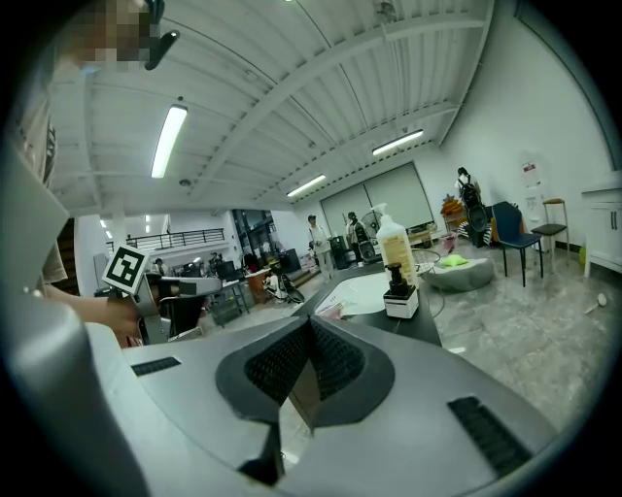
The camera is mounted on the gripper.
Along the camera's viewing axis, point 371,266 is 93 centimetres out.
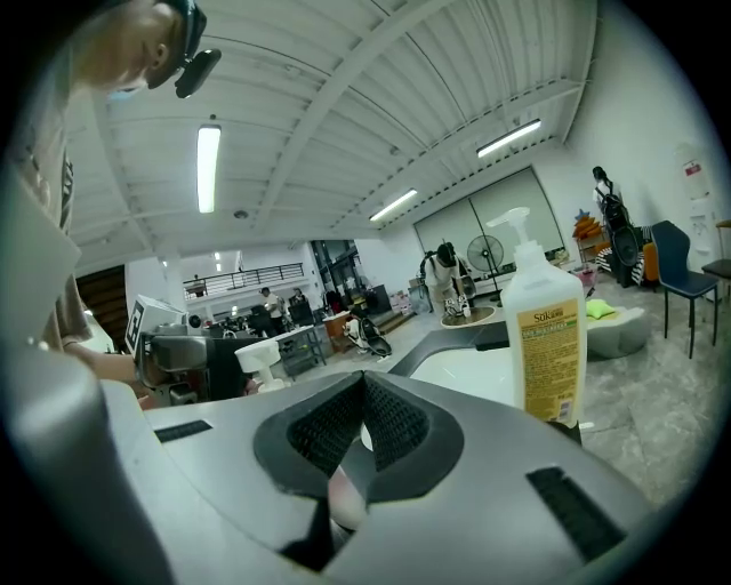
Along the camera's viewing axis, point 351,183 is 277 centimetres out.
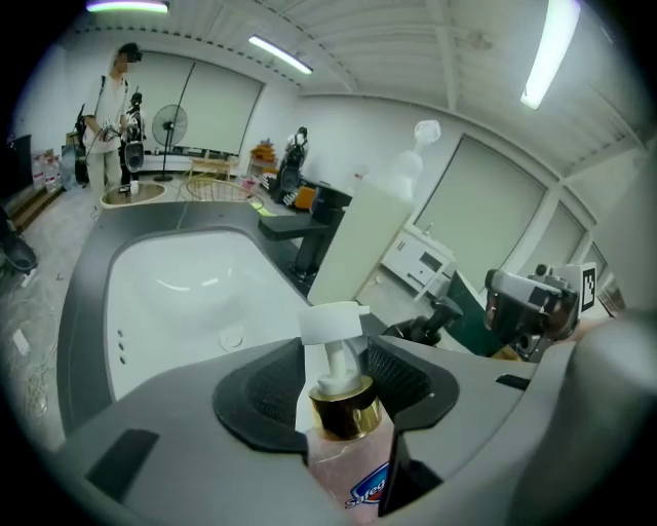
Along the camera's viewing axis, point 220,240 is 32 centimetres out.
